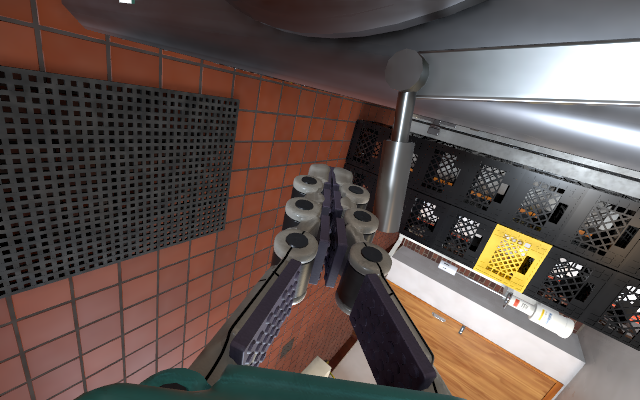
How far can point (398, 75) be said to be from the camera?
0.142 meters

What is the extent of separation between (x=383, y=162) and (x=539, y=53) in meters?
0.082

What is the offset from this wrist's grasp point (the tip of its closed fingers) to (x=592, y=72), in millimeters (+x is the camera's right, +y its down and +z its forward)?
(105, -49, -40)

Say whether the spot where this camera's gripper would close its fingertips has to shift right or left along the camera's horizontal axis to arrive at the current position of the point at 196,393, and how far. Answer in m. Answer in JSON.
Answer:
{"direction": "left", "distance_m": 0.022}

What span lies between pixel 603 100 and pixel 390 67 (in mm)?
89

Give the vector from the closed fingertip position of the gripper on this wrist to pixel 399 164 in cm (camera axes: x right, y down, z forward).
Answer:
(4.1, -1.8, 0.5)

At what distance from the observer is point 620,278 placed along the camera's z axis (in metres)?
1.284

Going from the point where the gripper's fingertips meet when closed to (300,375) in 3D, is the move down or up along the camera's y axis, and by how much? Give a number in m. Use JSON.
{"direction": "down", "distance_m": 0.032}

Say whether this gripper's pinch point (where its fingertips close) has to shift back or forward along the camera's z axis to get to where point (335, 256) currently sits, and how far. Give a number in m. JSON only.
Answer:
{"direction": "back", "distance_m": 0.050}

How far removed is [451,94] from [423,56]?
2.6 centimetres

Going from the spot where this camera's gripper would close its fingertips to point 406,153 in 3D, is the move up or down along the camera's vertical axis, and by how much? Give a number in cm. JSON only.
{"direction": "up", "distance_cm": 2.4}

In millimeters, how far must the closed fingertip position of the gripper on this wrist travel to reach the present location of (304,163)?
1518

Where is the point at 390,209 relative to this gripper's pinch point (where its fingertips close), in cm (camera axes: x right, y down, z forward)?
(3.8, 0.8, 1.2)

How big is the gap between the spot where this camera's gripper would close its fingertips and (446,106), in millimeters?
121

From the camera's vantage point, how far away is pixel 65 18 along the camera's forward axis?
64.9cm

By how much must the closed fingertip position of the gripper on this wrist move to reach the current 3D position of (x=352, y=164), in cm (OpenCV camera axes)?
(23.3, -25.7, 184.6)

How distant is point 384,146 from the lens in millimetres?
159

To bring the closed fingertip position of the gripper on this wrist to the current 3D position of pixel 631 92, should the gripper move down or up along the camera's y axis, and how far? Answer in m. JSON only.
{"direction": "up", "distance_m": 0.039}

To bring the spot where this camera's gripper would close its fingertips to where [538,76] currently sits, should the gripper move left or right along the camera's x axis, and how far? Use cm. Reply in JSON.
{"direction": "right", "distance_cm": 9.1}

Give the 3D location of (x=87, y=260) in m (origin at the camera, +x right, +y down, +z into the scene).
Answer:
(-0.760, 0.198, 0.893)
